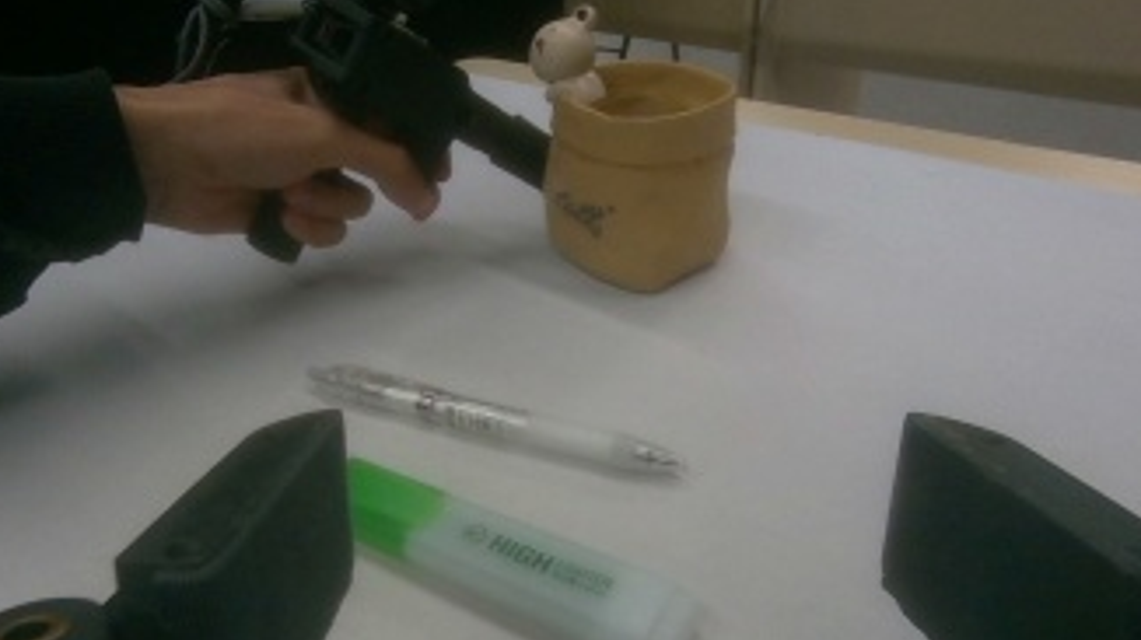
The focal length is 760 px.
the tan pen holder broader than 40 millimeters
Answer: Yes
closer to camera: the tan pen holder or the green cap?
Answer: green cap
